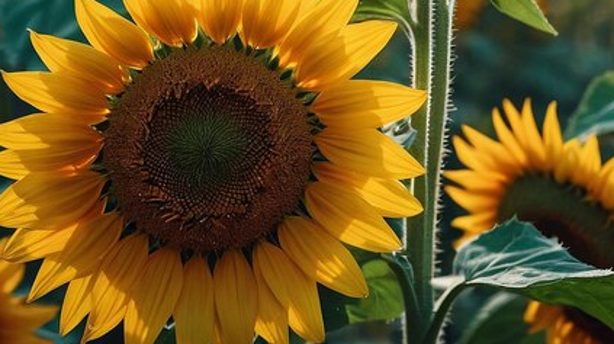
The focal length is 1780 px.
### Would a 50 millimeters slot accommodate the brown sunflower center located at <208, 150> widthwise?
no

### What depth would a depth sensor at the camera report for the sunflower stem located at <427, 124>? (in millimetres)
about 989 millimeters

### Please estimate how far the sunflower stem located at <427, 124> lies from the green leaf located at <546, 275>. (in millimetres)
about 129 millimeters

